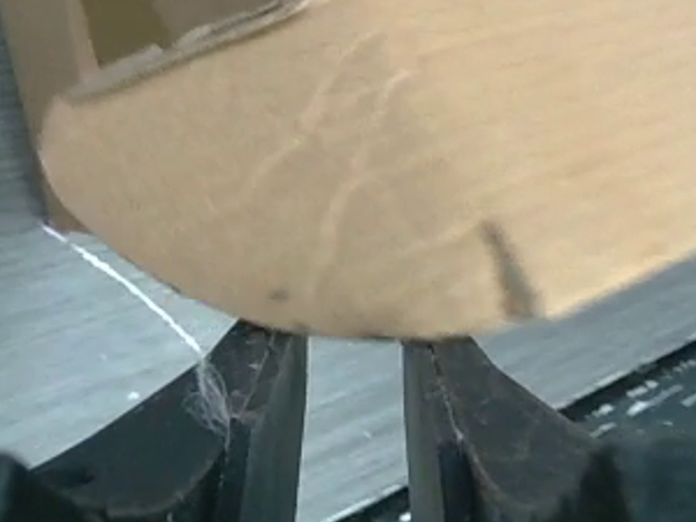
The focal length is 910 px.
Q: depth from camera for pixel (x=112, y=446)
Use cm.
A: about 8.3 cm
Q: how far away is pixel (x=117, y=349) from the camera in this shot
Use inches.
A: about 11.3 in
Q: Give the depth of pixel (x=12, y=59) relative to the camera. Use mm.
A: about 264 mm
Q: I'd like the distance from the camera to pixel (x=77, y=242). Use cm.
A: about 27.9 cm
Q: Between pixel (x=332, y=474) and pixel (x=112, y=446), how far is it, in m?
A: about 0.258 m
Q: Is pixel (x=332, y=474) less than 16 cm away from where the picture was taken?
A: no
